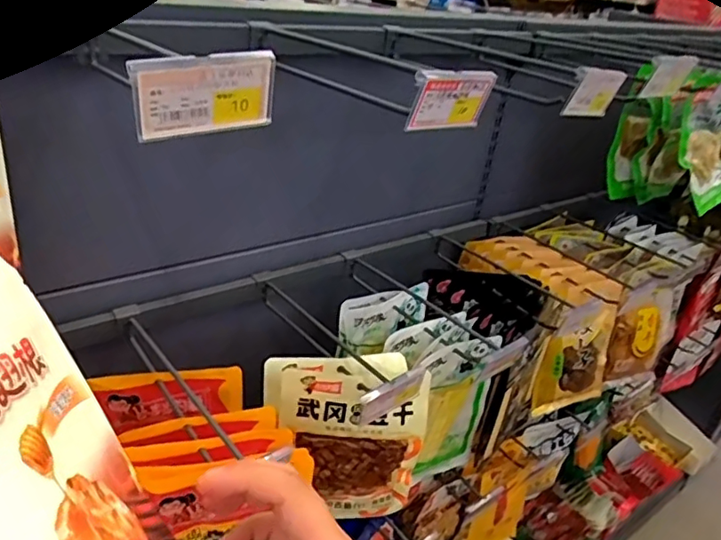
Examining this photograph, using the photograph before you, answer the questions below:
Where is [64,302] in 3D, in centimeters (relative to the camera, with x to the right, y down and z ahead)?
(-32.8, 3.6, 62.7)

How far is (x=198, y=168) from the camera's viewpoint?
653mm

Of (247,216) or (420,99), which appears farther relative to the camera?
(247,216)

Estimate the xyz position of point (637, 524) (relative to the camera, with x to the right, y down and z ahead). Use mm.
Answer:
(762, 700, 1553)

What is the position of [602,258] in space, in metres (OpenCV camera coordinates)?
(0.433, -0.020, 1.011)

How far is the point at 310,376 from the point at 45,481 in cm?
38.9

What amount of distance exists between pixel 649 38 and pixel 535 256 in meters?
0.46

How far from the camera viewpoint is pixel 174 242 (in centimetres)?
67.2

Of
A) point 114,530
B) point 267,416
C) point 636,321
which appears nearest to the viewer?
point 114,530

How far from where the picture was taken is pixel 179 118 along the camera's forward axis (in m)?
0.32

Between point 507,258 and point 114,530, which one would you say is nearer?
point 114,530

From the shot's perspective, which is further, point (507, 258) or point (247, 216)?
point (507, 258)

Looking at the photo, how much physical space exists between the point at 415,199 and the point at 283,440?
0.45 metres

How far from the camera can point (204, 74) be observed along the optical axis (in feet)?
1.01

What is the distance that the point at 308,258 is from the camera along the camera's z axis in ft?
2.67

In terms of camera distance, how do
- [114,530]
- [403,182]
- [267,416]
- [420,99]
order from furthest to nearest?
[403,182]
[267,416]
[420,99]
[114,530]

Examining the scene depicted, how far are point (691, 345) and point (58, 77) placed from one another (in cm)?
135.1

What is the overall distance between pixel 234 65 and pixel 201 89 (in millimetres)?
23

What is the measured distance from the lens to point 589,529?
131.0 cm

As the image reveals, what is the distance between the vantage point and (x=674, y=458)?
5.275 ft

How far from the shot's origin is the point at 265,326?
79.9cm

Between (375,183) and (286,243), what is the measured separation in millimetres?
157

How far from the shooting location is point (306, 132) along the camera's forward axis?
71.4 cm
